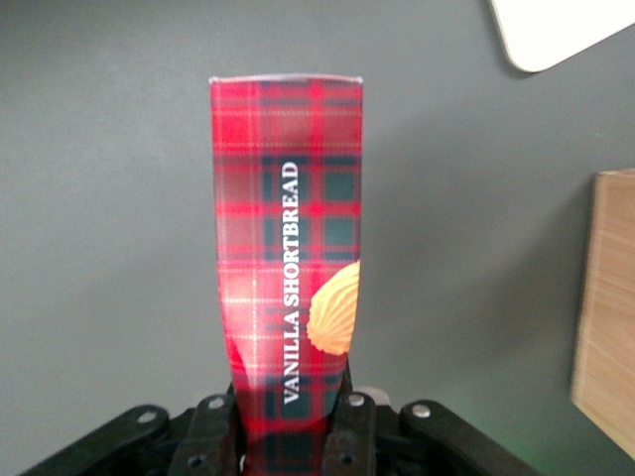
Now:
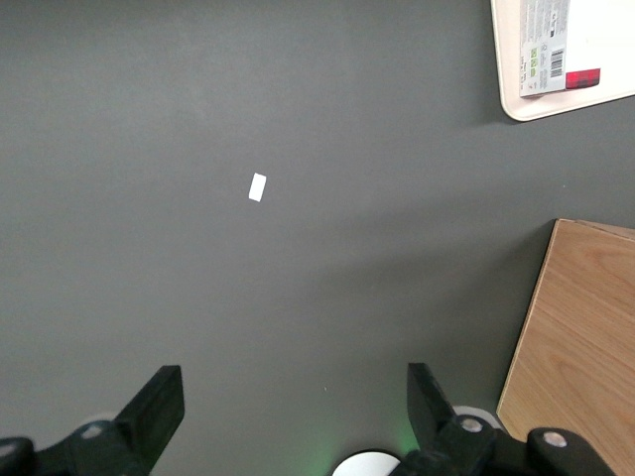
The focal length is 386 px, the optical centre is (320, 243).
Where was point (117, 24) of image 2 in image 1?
[31, 72]
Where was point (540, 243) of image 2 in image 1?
[585, 206]
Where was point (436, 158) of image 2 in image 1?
[446, 138]
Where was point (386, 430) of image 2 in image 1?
hidden
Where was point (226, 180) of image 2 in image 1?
[210, 225]
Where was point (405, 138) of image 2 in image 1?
[405, 124]
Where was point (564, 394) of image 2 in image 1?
out of view
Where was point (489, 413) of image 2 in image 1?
[566, 404]
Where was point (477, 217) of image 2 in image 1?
[508, 194]
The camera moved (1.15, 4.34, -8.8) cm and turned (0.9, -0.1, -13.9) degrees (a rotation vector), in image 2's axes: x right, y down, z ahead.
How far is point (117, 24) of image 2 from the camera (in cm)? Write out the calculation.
Same point in image 1: (31, 72)
Lens distortion: small
Corrected for the turn = (31, 72) rotated by (-0.9, 0.1, 13.9) degrees = (83, 16)
Parallax in x = 83 - 117 = -34 px
Pixels from centre = 83 - 320 = -237 px
Depth = (focal length · move right - pixels from centre · move ahead) / parallax = (386 · 1.15 - (-237) · (-8.8)) / (-34) = (443.9 - 2085.6) / (-34) = -1641.7 / (-34) = 48.3 cm
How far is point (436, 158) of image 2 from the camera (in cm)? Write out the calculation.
Same point in image 1: (446, 138)
Lens distortion: small
Corrected for the turn = (446, 138) rotated by (-0.9, 0.1, 13.9) degrees = (467, 178)
Parallax in x = 467 - 436 = 31 px
Pixels from centre = 467 - 320 = 147 px
Depth = (focal length · move right - pixels from centre · move ahead) / parallax = (386 · 1.15 - 147 · (-8.8)) / 31 = (443.9 - (-1293.6)) / 31 = 1737.5 / 31 = 56.0 cm
